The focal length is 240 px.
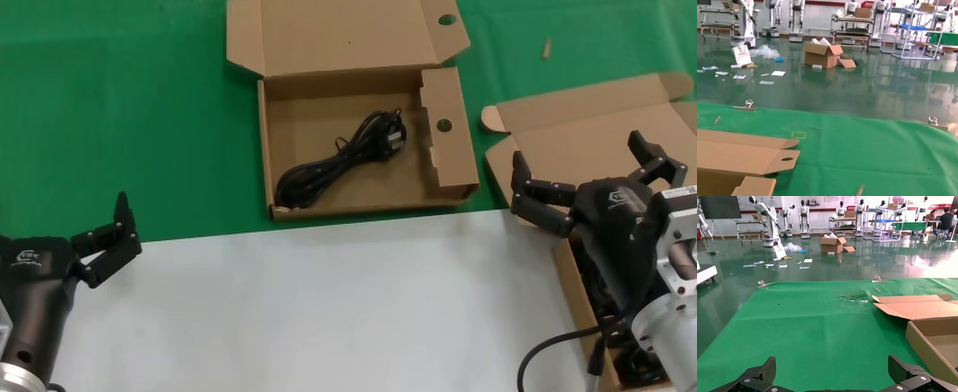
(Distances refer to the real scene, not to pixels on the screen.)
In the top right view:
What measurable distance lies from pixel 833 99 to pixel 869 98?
479 millimetres

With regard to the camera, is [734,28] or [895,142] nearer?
[895,142]

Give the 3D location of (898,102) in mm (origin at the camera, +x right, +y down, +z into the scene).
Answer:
(878, 57, 3048)

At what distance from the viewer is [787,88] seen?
10.356ft

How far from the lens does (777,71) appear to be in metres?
3.730

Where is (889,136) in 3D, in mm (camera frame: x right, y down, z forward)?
(167, 107, 658)

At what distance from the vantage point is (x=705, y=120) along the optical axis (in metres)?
0.646

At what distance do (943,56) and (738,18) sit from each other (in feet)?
14.892

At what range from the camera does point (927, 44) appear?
5.299m

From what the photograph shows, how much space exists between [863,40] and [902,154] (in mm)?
5379

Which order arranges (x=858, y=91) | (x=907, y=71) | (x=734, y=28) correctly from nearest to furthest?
(x=858, y=91), (x=907, y=71), (x=734, y=28)

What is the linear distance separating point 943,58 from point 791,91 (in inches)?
154.58

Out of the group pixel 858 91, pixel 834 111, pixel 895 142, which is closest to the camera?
pixel 895 142

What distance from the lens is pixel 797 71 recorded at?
12.659ft

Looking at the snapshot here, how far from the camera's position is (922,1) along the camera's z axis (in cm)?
523.0

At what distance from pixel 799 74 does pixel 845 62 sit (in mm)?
984

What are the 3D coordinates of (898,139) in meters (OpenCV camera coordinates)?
(0.189, 0.113, 0.647)

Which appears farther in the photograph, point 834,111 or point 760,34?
point 760,34

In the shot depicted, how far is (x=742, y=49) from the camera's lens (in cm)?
379.7

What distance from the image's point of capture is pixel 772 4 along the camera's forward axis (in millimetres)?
5497

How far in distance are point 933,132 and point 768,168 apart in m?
0.500

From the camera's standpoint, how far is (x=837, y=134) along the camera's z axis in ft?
2.120

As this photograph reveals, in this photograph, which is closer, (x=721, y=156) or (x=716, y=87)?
(x=721, y=156)
